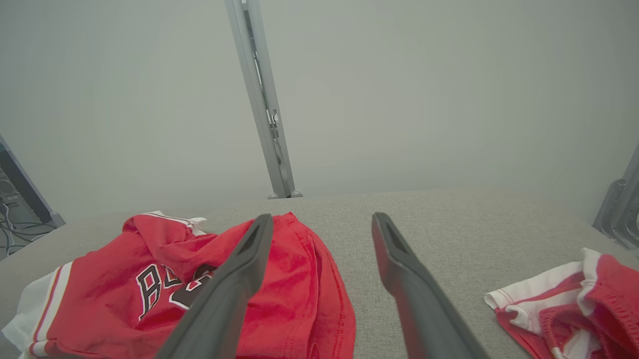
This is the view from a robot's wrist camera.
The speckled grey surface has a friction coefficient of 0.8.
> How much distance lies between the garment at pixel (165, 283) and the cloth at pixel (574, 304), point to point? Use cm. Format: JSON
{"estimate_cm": 37.8}
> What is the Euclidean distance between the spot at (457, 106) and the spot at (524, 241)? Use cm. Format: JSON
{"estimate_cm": 44.4}
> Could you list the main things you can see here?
Two red and white garments, a grey surface, metal posts, some cables at the left, a pale wall and two dark gripper fingers.
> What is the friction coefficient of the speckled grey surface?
Its friction coefficient is 0.8.
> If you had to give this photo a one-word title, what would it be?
Laundry
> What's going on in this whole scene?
A gripper with two dark fingers is held over a speckled grey surface where two crumpled red and white garments lie, one at the left with lettering on it and one at the right edge. Behind them is a plain pale wall with a slanted-looking metal post in front of it. The gripper isn't clearly holding anything.
